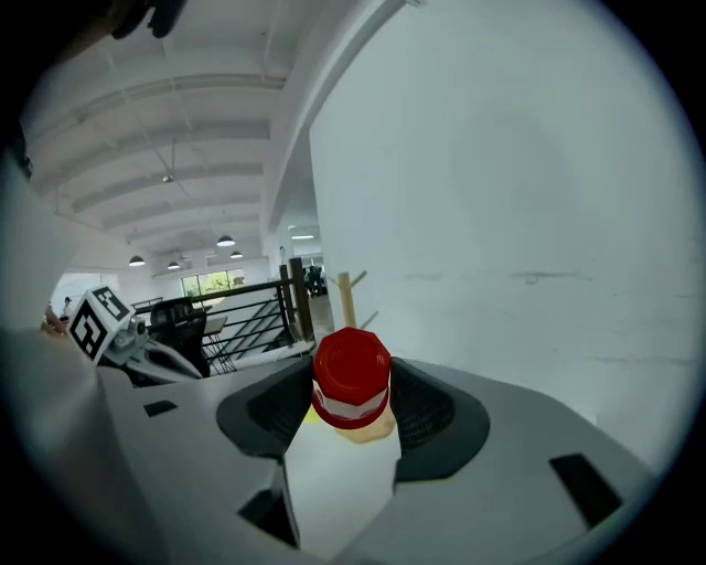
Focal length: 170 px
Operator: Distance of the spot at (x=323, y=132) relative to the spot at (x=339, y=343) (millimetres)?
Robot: Approximately 1168 mm.
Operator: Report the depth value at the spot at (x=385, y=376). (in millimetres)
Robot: Approximately 86 mm.
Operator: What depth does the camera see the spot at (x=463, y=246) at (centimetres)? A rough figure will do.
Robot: Approximately 35 cm.
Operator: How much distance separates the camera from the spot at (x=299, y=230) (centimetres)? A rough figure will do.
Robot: Approximately 425 cm.
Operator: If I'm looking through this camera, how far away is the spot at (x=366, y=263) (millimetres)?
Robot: Approximately 678 mm.
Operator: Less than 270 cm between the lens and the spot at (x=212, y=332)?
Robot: Yes.
